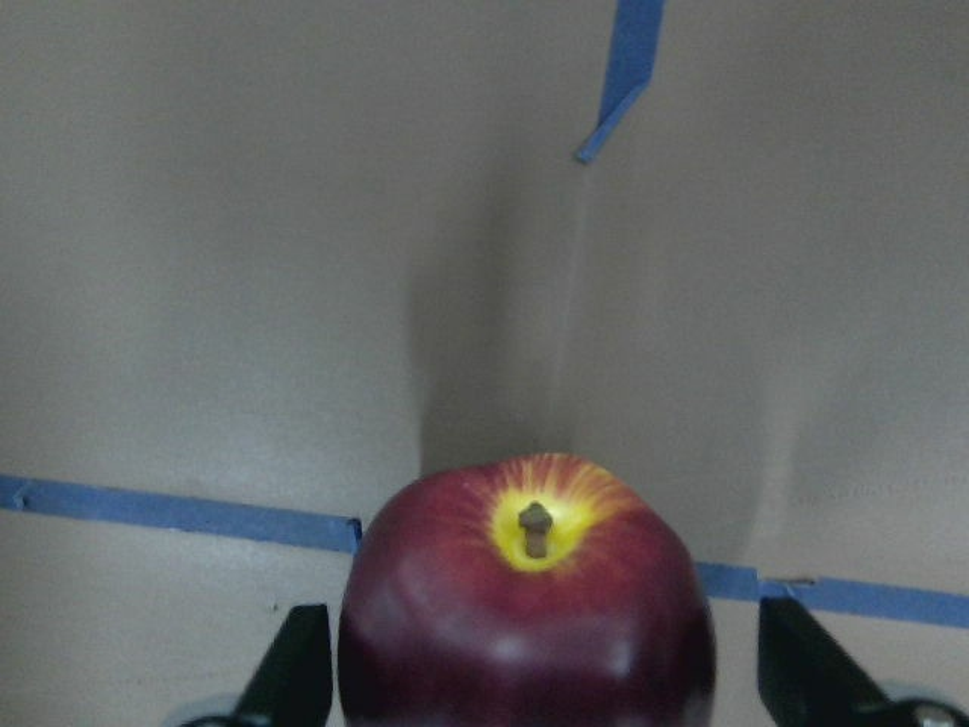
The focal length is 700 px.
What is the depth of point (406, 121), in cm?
15.5
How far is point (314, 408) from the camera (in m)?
0.173
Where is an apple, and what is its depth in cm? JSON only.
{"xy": [520, 594], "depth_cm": 11.9}
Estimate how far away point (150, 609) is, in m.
0.190
